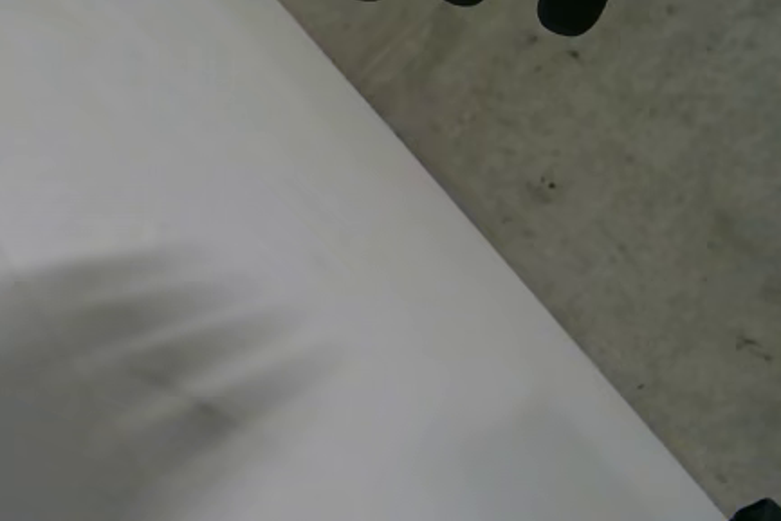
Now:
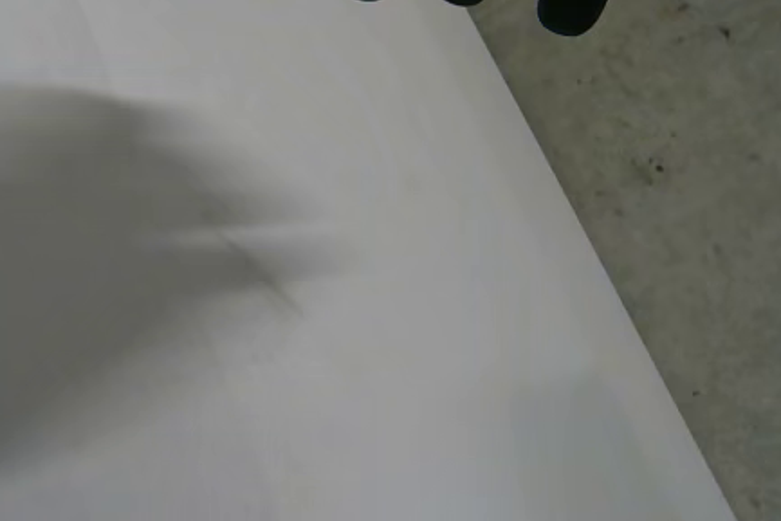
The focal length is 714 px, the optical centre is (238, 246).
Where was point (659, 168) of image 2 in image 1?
[551, 185]
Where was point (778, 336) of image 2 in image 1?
[696, 316]
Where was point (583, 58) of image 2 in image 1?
[459, 100]
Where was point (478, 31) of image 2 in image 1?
[361, 95]
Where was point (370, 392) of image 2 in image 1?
[317, 483]
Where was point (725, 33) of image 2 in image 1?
[575, 55]
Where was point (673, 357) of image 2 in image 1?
[612, 357]
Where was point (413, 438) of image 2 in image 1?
[370, 517]
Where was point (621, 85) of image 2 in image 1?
[498, 117]
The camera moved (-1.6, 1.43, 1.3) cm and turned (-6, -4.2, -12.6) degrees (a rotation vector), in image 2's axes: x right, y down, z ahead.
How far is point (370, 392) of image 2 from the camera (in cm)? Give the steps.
Same point in image 1: (317, 483)
Lens distortion: small
Without the rotation = (317, 483) rotated by (6, 4.2, 12.6) degrees = (322, 421)
Disparity in x = 322 - 370 = -48 px
Pixels from centre = 322 - 238 = 84 px
Depth = (focal length * move right - pixels from centre * move ahead) / disparity = (714 * (-1.6) - 84 * 1.3) / (-48) = (-1142.4 - 109.2) / (-48) = -1251.6 / (-48) = 26.1 cm
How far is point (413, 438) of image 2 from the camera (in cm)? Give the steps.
Same point in image 1: (370, 517)
Lens distortion: small
Without the rotation = (370, 517) rotated by (6, 4.2, 12.6) degrees = (366, 465)
Disparity in x = 366 - 413 = -47 px
Pixels from centre = 366 - 238 = 128 px
Depth = (focal length * move right - pixels from centre * move ahead) / disparity = (714 * (-1.6) - 128 * 1.3) / (-47) = (-1142.4 - 166.4) / (-47) = -1308.8 / (-47) = 27.8 cm
